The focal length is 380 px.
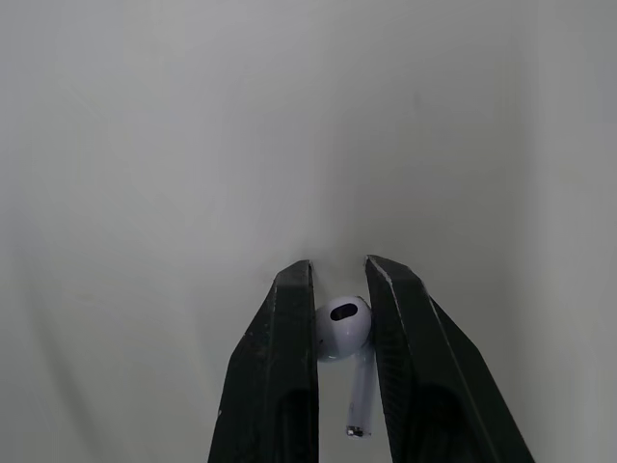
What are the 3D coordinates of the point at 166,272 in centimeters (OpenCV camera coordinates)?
(-4.3, 1.2, 11.0)

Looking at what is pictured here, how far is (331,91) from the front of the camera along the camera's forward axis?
0.10 meters

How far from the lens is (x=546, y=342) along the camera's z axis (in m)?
0.12

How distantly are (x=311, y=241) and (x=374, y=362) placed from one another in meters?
0.04

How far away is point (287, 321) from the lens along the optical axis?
70mm

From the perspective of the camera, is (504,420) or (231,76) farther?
(231,76)

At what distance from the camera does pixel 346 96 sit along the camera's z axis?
9.7cm

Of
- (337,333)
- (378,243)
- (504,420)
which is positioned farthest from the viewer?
(378,243)

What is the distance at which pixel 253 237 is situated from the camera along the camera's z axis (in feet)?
0.35

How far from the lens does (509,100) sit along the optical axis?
0.325 feet

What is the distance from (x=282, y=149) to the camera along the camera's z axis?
3.95 inches

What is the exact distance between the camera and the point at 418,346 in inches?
2.51

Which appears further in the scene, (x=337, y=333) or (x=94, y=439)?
(x=94, y=439)

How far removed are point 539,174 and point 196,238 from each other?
99 millimetres

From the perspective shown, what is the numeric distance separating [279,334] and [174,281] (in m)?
0.06

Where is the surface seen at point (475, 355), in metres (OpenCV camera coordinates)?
(0.029, 0.022, 0.066)

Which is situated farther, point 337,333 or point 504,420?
point 337,333

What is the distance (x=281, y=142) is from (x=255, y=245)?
0.03m

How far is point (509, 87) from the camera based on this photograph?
0.322 feet

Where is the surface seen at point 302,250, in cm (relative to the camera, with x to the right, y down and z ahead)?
(-0.3, 0.5, 10.7)

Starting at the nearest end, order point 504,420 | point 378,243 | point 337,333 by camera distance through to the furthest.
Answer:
point 504,420, point 337,333, point 378,243

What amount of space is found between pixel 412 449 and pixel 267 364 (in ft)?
0.10
